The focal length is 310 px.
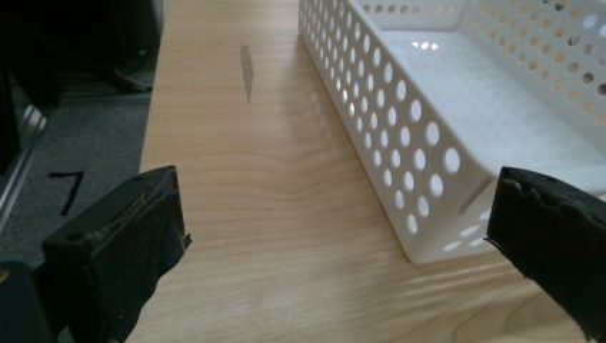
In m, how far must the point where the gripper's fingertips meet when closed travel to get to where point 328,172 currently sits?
0.085

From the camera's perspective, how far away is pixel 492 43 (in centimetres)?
31.8

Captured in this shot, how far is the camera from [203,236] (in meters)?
0.160

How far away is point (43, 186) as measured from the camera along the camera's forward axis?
0.875m

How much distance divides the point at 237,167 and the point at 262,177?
1.7 cm

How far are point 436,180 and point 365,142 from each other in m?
0.072

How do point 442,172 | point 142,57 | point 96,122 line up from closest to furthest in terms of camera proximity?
point 442,172 < point 96,122 < point 142,57

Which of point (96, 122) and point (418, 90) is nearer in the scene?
point (418, 90)

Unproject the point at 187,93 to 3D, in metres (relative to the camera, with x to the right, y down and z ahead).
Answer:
(-0.088, -0.059, 0.235)

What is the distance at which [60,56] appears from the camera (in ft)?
3.322

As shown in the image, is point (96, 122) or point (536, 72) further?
point (96, 122)

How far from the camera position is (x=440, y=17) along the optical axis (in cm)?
34.9

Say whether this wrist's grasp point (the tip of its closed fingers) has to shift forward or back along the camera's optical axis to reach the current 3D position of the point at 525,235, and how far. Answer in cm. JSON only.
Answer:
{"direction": "back", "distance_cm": 3.7}

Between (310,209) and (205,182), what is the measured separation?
0.210 feet

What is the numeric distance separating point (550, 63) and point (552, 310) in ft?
0.713

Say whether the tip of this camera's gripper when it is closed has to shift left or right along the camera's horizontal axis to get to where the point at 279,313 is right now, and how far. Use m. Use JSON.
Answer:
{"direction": "left", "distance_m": 0.020}

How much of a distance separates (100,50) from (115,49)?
4.7 cm

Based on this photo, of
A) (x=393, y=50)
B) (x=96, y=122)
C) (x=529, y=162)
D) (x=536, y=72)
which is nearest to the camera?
(x=393, y=50)

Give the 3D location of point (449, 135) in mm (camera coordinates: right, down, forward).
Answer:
(53, -13, 111)

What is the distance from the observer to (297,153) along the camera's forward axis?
206 mm

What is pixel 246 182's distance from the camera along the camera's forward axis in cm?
18.6

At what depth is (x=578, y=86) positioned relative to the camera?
0.247m

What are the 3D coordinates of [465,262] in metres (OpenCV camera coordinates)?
(0.087, 0.049, 0.165)

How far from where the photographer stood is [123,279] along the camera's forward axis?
63 millimetres

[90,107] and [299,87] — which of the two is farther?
[90,107]

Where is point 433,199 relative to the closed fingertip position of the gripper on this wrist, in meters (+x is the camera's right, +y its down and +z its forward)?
(0.046, 0.004, 0.017)

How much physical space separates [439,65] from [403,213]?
208 mm
